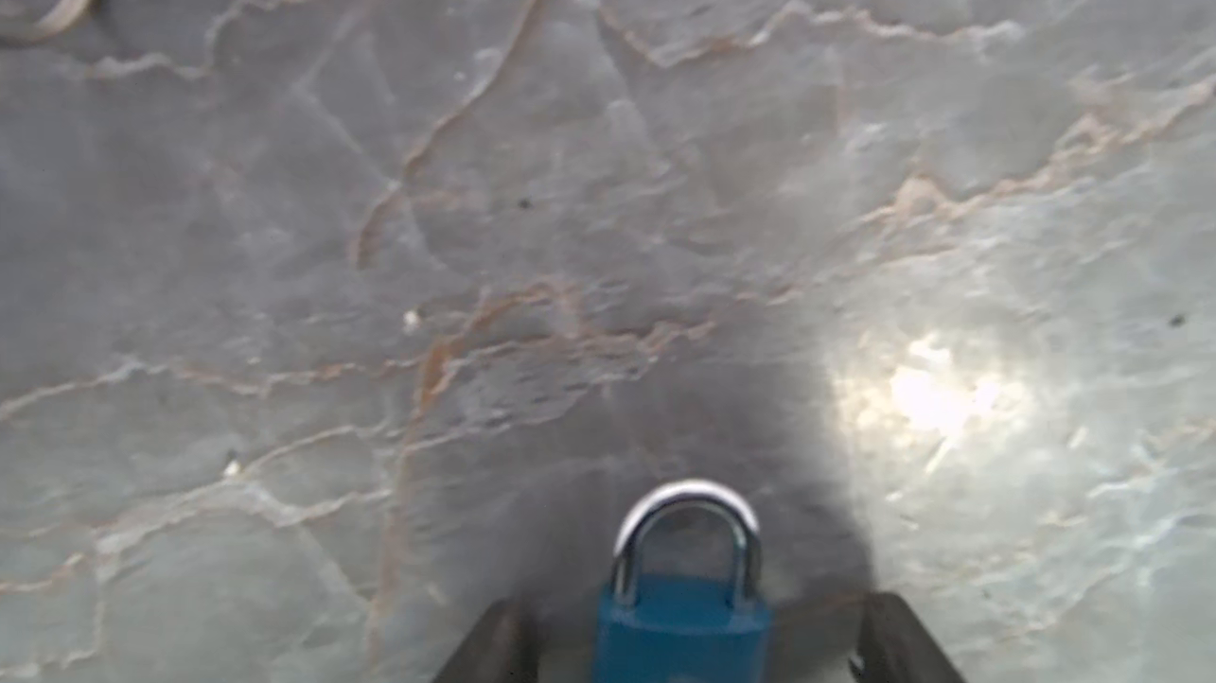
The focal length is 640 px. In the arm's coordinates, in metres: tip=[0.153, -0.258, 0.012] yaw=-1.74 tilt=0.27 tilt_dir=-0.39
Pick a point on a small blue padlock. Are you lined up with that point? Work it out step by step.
Small blue padlock: pixel (674, 675)
Where the gripper would land: (679, 645)
Error right in the picture ≈ -0.001 m
Error up in the picture ≈ 0.000 m
Picture right, in the arm's axes = (cos(yaw), sin(yaw)) = (cos(-1.74), sin(-1.74)) = (-0.168, -0.986)
Picture up, in the arm's axes = (-sin(yaw), cos(yaw)) = (0.986, -0.168)
Move = error right × picture right + error up × picture up = -0.001 × (-0.168, -0.986) + 0.000 × (0.986, -0.168) = (0.000, 0.001) m
Goal = tip + move = (0.153, -0.258) + (0.000, 0.001) = (0.153, -0.257) m
Length of the move = √(0.000² + 0.001²) = 0.001 m
Lined up (within 0.02 m)? 0.001 < 0.02, so yes
